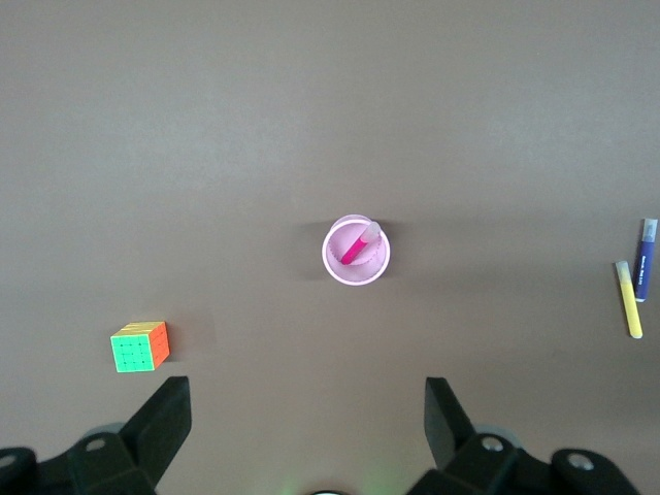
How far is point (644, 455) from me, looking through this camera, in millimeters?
~684 millimeters

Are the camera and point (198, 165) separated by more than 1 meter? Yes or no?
no

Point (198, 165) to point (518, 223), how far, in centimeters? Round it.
~50 centimeters

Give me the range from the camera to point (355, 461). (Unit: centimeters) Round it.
~70 centimeters

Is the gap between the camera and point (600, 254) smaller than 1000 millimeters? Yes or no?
yes

